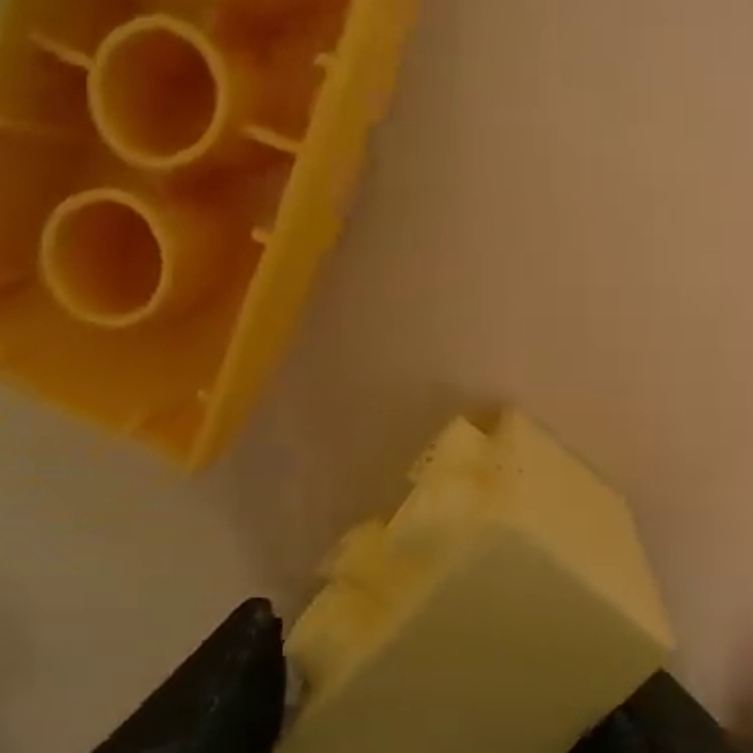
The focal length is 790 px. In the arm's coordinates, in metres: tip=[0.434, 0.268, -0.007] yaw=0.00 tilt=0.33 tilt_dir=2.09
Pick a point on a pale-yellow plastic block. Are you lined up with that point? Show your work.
Pale-yellow plastic block: pixel (487, 622)
Spot straight below the gripper: (417, 642)
Gap right in the picture ≈ 0.010 m
Gap up in the picture ≈ 0.016 m
Picture right, in the arm's axes = (cos(yaw), sin(yaw)) = (cos(0.00), sin(0.00)) = (1.000, 0.000)
Picture up, in the arm's axes = (-sin(yaw), cos(yaw)) = (0.000, 1.000)
Move = gap right × picture right + gap up × picture up = 0.010 × (1.000, 0.000) + 0.016 × (0.000, 1.000) = (0.010, 0.016) m
Target = tip + move = (0.434, 0.268) + (0.010, 0.016) = (0.444, 0.284) m
Distance to move = √(0.010² + 0.016²) = 0.019 m
Lined up (within 0.02 m)? 0.019 < 0.02, so yes
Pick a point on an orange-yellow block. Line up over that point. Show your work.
Orange-yellow block: pixel (55, 279)
Spot straight below the gripper: (417, 642)
Gap right in the picture ≈ -0.033 m
Gap up in the picture ≈ 0.044 m
Picture right, in the arm's axes = (cos(yaw), sin(yaw)) = (cos(0.00), sin(0.00)) = (1.000, 0.000)
Picture up, in the arm's axes = (-sin(yaw), cos(yaw)) = (0.000, 1.000)
Move = gap right × picture right + gap up × picture up = -0.033 × (1.000, 0.000) + 0.044 × (0.000, 1.000) = (-0.033, 0.044) m
Target = tip + move = (0.434, 0.268) + (-0.033, 0.044) = (0.401, 0.312) m
Distance to move = √((-0.033)² + 0.044²) = 0.055 m
Already lined up (within 0.02 m)? 0.055 ≥ 0.02, so no
